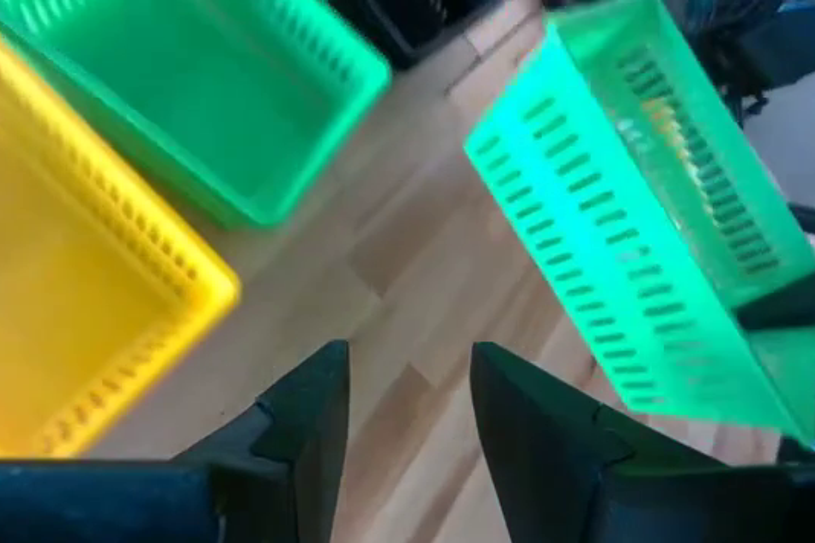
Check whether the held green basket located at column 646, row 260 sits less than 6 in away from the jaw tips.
yep
